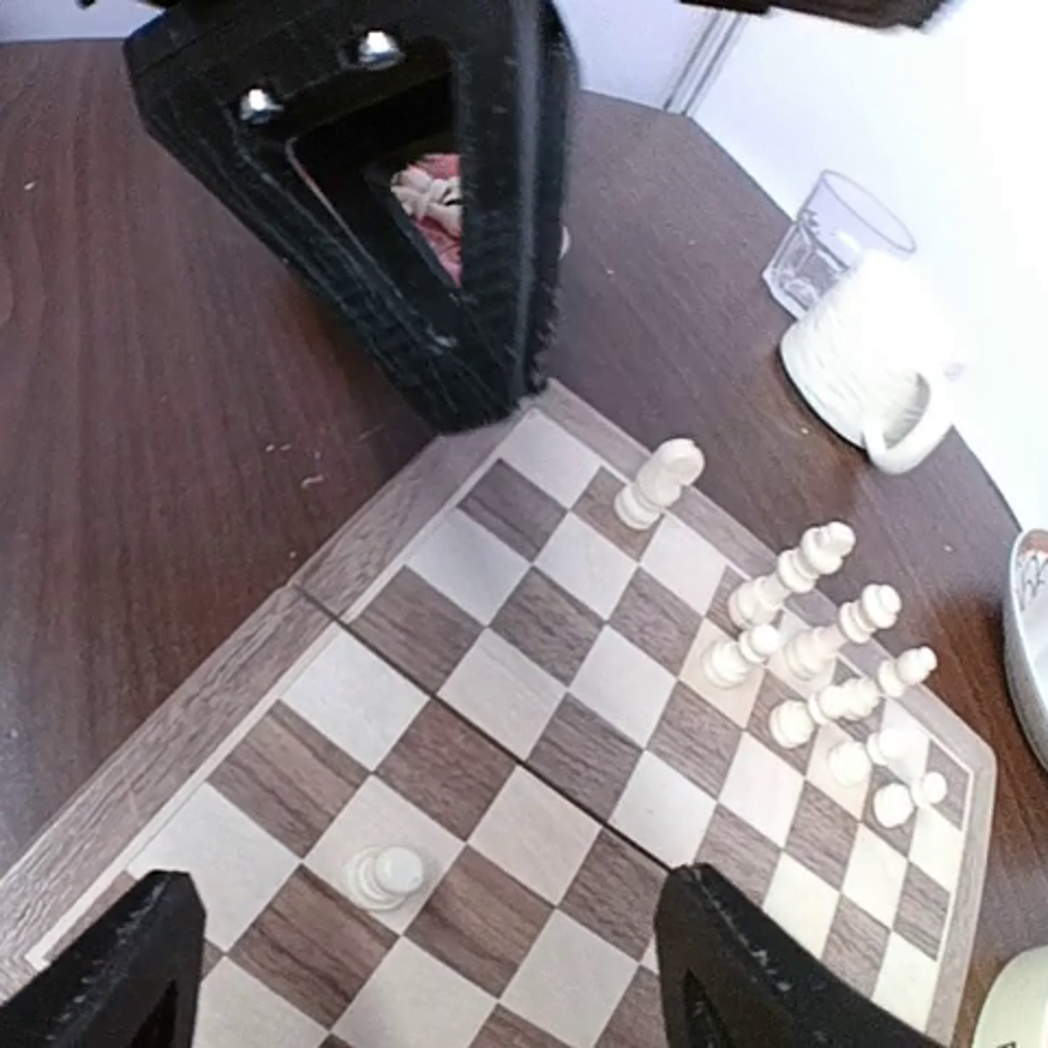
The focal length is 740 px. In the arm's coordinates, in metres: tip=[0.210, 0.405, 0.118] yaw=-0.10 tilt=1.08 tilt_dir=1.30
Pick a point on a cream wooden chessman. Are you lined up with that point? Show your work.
Cream wooden chessman: at (673, 468)
Spot straight below the gripper: (331, 948)
Offset right in the picture ≈ 0.100 m
Offset up in the picture ≈ 0.143 m
Picture right, in the arm's axes = (cos(yaw), sin(yaw)) = (cos(-0.10), sin(-0.10)) = (0.995, -0.100)
Picture up, in the arm's axes = (-sin(yaw), cos(yaw)) = (0.100, 0.995)
Move = offset right × picture right + offset up × picture up = 0.100 × (0.995, -0.100) + 0.143 × (0.100, 0.995) = (0.114, 0.132) m
Goal = tip + move = (0.210, 0.405) + (0.114, 0.132) = (0.324, 0.537) m
Distance to move = √(0.114² + 0.132²) = 0.174 m
Lined up (within 0.02 m)? 0.174 ≥ 0.02, so no
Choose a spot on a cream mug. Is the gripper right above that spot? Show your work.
Cream mug: at (872, 354)
Spot straight below the gripper: (331, 948)
Offset right in the picture ≈ 0.274 m
Offset up in the picture ≈ 0.268 m
Picture right, in the arm's axes = (cos(yaw), sin(yaw)) = (cos(-0.10), sin(-0.10)) = (0.995, -0.100)
Picture up, in the arm's axes = (-sin(yaw), cos(yaw)) = (0.100, 0.995)
Move = offset right × picture right + offset up × picture up = 0.274 × (0.995, -0.100) + 0.268 × (0.100, 0.995) = (0.299, 0.239) m
Goal = tip + move = (0.210, 0.405) + (0.299, 0.239) = (0.509, 0.644) m
Distance to move = √(0.299² + 0.239²) = 0.383 m
Lined up (within 0.02 m)? 0.383 ≥ 0.02, so no
